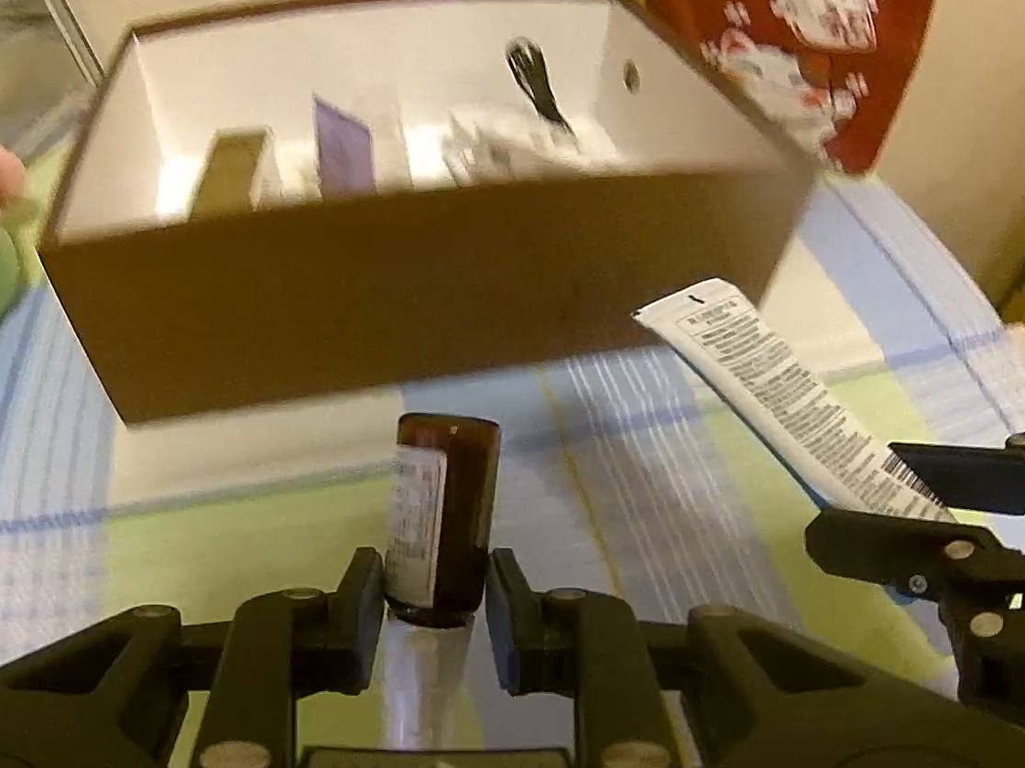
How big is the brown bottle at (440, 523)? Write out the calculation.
Physical size ~ 4.7 cm
Edge pixels: (431, 625), (451, 416)
Size in pixels = sqrt((451 - 431)**2 + (625 - 416)**2) = 210 px
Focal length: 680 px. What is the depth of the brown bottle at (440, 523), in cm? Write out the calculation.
Distance = focal length * physical size / size in pixels = 680 * 4.7 / 210 = 15.2 cm
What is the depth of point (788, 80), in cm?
42.7
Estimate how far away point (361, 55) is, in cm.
42.4
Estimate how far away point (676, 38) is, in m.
0.36
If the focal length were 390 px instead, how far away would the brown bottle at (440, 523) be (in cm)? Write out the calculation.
Distance = focal length * physical size / size in pixels = 390 * 4.7 / 210 = 8.7 cm
